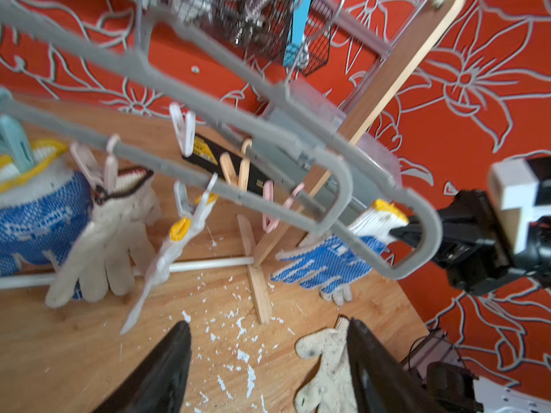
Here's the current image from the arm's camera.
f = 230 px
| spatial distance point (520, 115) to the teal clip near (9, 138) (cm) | 87.5 |
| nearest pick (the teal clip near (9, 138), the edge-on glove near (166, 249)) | teal clip |
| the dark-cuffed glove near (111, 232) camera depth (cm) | 25.4 |
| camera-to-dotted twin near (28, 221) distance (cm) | 21.7 |
